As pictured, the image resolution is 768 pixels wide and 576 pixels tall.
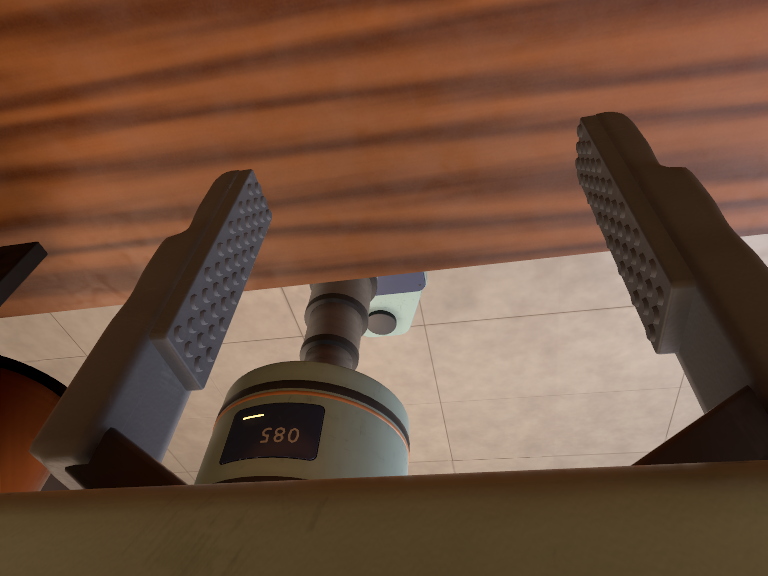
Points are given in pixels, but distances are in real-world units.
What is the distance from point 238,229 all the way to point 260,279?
1.769ft

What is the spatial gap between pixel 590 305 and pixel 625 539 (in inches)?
77.58

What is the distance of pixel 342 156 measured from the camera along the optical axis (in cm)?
52.6

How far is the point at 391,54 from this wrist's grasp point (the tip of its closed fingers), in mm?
371

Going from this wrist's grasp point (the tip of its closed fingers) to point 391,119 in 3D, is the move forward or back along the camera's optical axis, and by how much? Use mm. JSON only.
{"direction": "forward", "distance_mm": 365}

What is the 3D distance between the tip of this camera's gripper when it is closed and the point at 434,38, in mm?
368

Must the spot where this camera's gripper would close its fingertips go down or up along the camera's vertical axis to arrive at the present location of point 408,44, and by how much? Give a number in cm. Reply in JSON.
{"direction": "up", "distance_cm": 18.4}

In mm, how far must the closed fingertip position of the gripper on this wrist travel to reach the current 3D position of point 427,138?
395

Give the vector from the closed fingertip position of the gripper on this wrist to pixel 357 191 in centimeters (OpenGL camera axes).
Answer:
(-3.6, 7.4, -42.1)

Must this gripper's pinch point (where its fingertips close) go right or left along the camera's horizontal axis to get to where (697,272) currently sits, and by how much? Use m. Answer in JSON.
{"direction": "right", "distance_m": 0.038}

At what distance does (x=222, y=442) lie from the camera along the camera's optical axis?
0.763 meters

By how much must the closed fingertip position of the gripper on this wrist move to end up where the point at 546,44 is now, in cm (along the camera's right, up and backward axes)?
(13.4, 18.1, -31.1)

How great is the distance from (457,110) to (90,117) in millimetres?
367

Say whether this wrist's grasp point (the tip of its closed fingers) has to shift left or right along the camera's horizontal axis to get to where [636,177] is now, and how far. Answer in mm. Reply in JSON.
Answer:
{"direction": "right", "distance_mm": 40}

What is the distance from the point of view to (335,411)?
0.768m

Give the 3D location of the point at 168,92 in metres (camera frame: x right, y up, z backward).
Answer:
(-0.208, 0.189, -0.493)

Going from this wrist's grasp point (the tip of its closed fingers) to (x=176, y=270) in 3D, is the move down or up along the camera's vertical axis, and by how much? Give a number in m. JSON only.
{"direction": "down", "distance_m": 0.027}

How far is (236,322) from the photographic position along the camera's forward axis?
204.8 cm

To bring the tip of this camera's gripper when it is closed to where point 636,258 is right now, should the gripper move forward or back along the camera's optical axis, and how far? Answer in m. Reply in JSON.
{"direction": "back", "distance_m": 0.044}

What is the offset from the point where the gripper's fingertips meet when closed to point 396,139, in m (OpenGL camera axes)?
(0.005, 0.118, -0.378)
